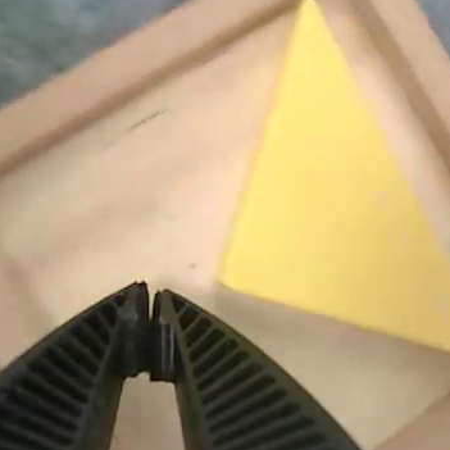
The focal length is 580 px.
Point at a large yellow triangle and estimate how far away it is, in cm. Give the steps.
Position in the image: (349, 213)
Opposite edges: (219, 273), (404, 177)
Apparent size = sqrt((404 - 219)^2 + (273 - 177)^2) = 208 px
True size ≈ 5.5 cm
Depth = focal length * true size / apparent size = 580 * 5.5 / 208 = 15.3 cm
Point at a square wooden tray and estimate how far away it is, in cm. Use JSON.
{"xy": [119, 63], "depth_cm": 13.8}
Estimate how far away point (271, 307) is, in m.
0.15
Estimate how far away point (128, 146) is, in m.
0.14
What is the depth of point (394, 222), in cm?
14.9
